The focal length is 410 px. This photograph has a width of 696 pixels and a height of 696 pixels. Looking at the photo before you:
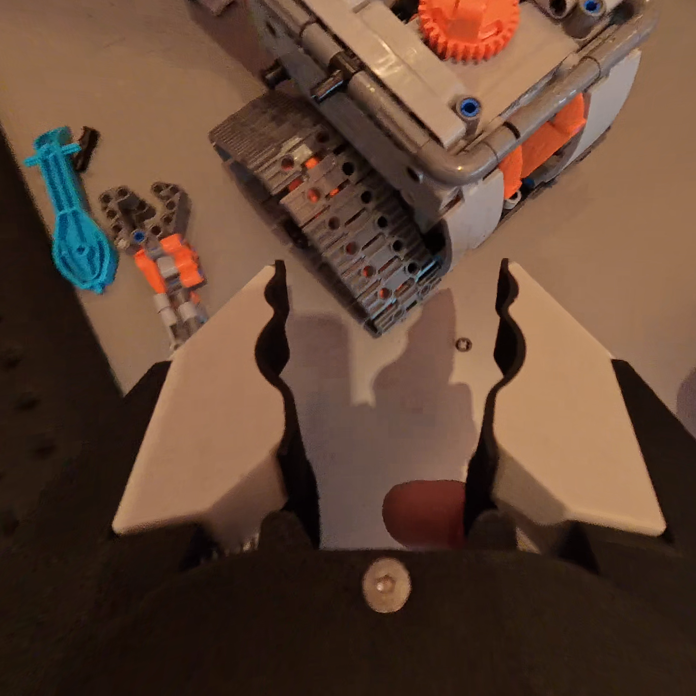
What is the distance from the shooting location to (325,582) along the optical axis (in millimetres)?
54

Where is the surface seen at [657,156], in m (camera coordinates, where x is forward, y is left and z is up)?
(0.207, -0.181, 0.113)

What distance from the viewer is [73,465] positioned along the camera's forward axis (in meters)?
0.075

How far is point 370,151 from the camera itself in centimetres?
12.8

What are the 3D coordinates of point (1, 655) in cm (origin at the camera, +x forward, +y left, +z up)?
(5.6, 3.8, -3.4)

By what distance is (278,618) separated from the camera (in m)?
0.052

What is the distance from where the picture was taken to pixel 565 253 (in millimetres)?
207

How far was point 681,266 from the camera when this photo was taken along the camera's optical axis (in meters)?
0.201

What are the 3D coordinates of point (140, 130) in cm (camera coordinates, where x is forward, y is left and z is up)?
(23.1, 11.3, 12.5)

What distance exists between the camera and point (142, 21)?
0.237m

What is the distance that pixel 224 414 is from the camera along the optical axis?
0.081 metres

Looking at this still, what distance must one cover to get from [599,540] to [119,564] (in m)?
0.066

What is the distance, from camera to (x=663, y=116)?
8.18 inches

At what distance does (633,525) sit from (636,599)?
10mm

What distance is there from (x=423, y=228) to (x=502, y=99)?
58mm
